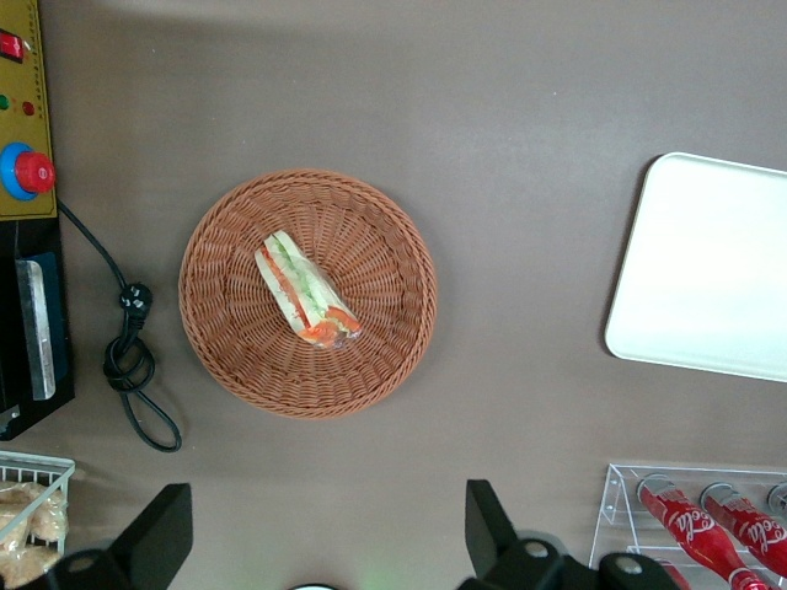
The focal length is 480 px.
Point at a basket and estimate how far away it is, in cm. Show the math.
Location: (235, 221)
Endpoints: (178, 294), (435, 294)
Span in the image = 435 - 178 = 257 px
True span: about 29.1 cm
Depth = focal length * true span / span in the image = 480 * 29.1 / 257 = 54.4 cm
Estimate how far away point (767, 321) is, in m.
0.63
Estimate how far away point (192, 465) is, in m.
0.64
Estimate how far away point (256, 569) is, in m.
0.67
